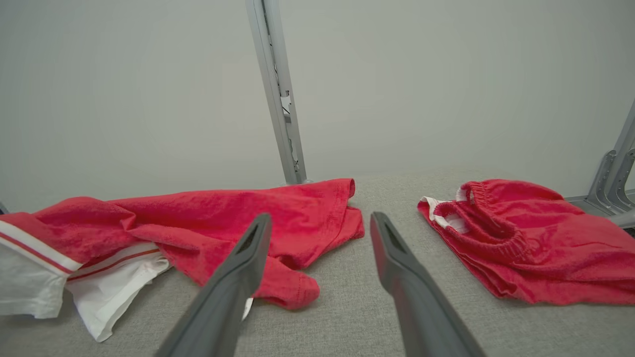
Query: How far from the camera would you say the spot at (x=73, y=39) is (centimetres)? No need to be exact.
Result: Roughly 57 centimetres
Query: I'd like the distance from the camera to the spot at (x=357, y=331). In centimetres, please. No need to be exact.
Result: Roughly 18 centimetres
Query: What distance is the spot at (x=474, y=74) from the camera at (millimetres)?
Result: Roughly 615 millimetres
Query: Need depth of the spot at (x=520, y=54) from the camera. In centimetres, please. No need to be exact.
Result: Roughly 59 centimetres
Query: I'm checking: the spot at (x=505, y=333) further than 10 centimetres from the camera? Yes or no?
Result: Yes
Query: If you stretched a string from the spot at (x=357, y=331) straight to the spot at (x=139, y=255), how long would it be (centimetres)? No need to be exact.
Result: Roughly 23 centimetres
